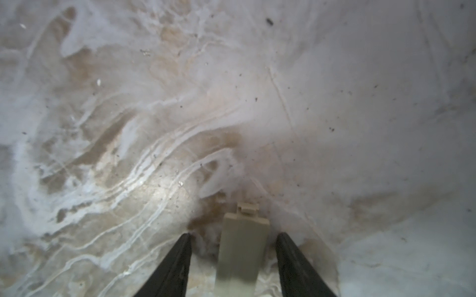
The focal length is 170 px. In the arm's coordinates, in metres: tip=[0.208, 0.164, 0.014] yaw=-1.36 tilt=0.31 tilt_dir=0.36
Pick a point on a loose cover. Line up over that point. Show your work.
Loose cover: at (242, 249)
Spot straight below the gripper: (232, 242)
Error right in the picture ≈ 0.005 m
Error up in the picture ≈ -0.001 m
Picture right, in the arm's axes = (cos(yaw), sin(yaw)) = (cos(-1.36), sin(-1.36)) = (0.209, -0.978)
Picture up, in the arm's axes = (-sin(yaw), cos(yaw)) = (0.978, 0.209)
Move = error right · picture right + error up · picture up = 0.005 · (0.209, -0.978) + (-0.001) · (0.978, 0.209) = (0.000, -0.005) m
Target = tip + move = (0.208, 0.164) + (0.000, -0.005) = (0.208, 0.159) m
Distance to move = √(0.000² + (-0.005)²) = 0.005 m
Already lined up (within 0.02 m)? 0.005 < 0.02, so yes
